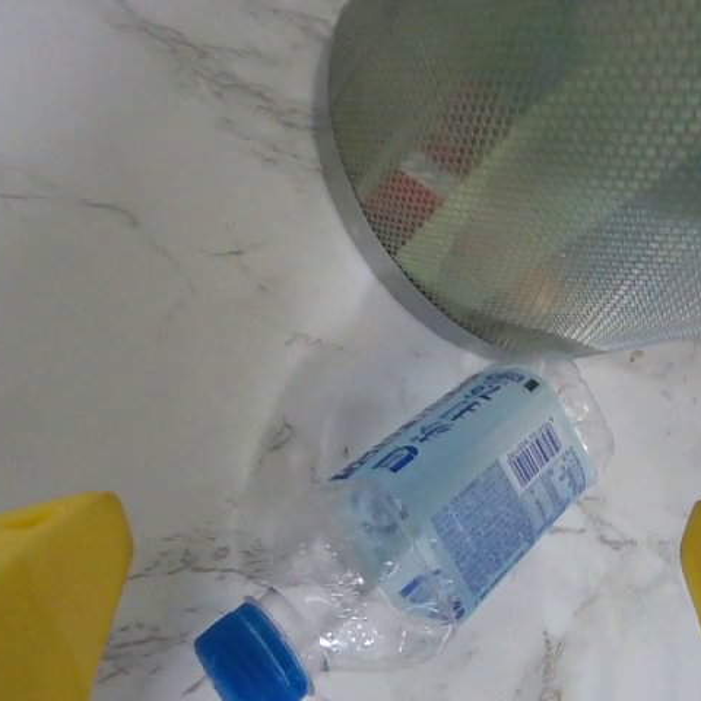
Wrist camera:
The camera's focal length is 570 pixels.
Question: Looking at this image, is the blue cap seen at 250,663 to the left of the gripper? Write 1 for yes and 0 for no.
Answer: 1

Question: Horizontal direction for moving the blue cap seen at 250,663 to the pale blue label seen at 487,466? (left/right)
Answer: Right.

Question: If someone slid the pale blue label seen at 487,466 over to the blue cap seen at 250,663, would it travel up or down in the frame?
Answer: Down.

